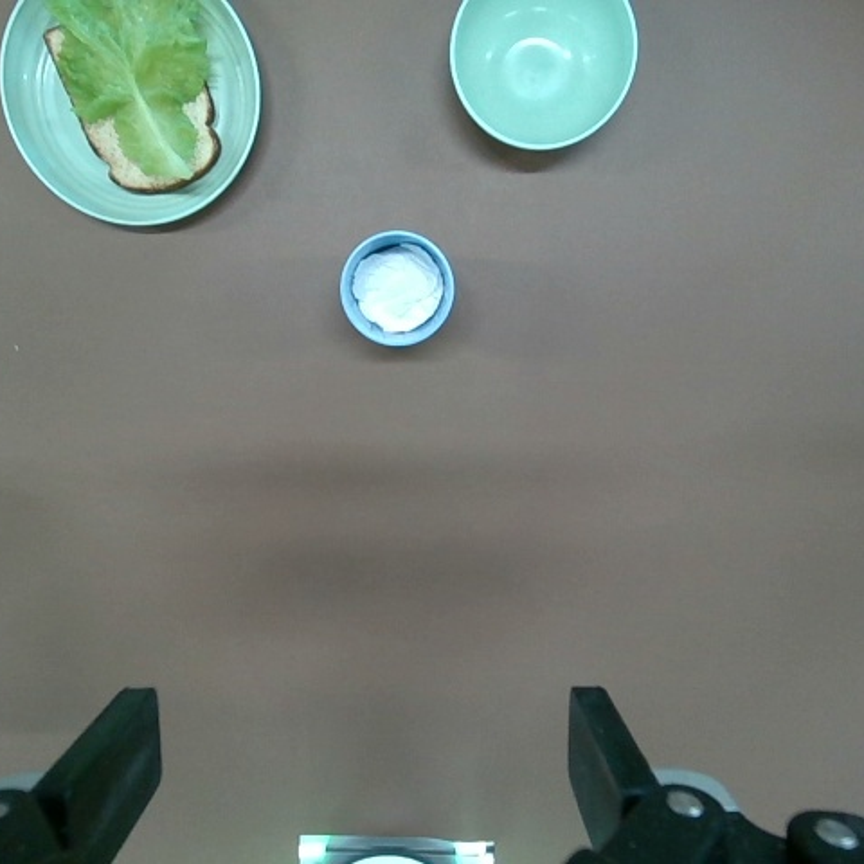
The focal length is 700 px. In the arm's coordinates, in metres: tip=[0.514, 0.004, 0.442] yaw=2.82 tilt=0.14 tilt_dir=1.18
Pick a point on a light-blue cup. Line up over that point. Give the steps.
Light-blue cup: pixel (382, 242)
Going straight down, the gripper lands at: (403, 394)
Gap right in the picture ≈ -0.012 m
Gap up in the picture ≈ 0.124 m
Picture right, in the arm's axes = (cos(yaw), sin(yaw)) = (cos(2.82), sin(2.82)) = (-0.949, 0.316)
Picture up, in the arm's axes = (-sin(yaw), cos(yaw)) = (-0.316, -0.949)
Move = gap right × picture right + gap up × picture up = -0.012 × (-0.949, 0.316) + 0.124 × (-0.316, -0.949) = (-0.028, -0.121) m
Goal = tip + move = (0.514, 0.004) + (-0.028, -0.121) = (0.486, -0.117) m
Distance to move = √((-0.028)² + (-0.121)²) = 0.124 m
Lined up already (within 0.02 m)? 0.124 ≥ 0.02, so no
